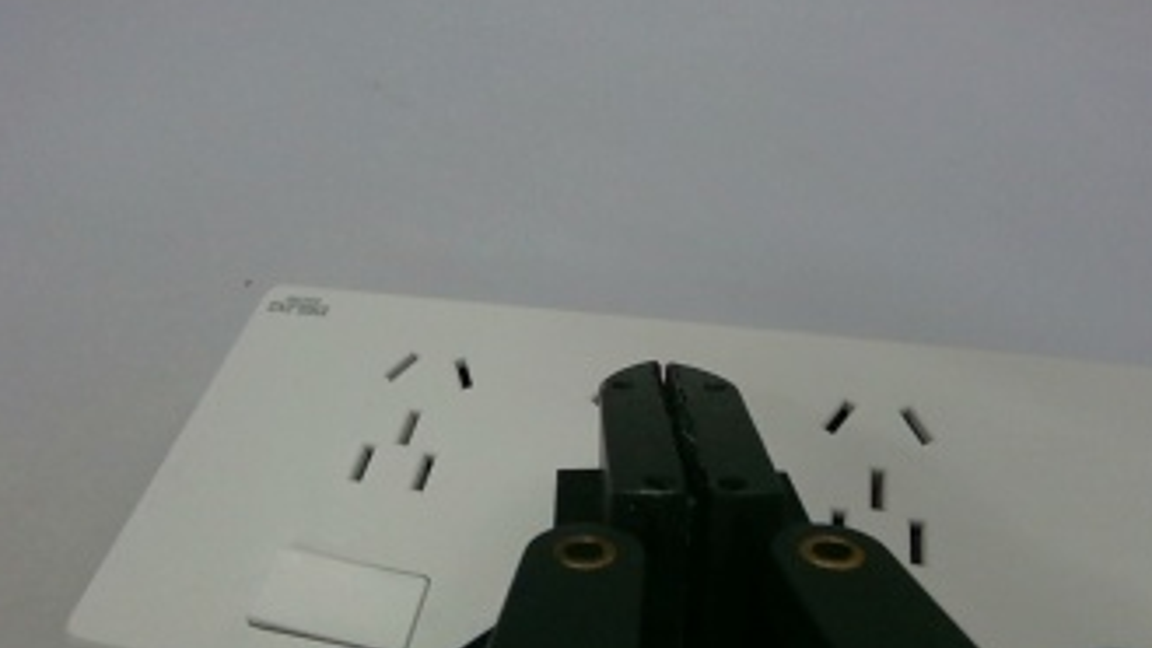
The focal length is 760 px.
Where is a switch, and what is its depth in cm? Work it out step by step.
Pixel: (337, 597)
Endpoints: (329, 643), (346, 561)
Apparent span = sqrt((346 - 329)^2 + (643 - 561)^2) = 84 px
Real span ≈ 1.4 cm
Distance = focal length * real span / apparent span = 760 * 1.4 / 84 = 12.7 cm
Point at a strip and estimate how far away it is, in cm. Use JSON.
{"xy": [383, 485], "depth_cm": 14.2}
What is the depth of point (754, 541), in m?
0.077
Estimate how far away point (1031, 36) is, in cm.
24.8
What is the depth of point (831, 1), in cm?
27.2
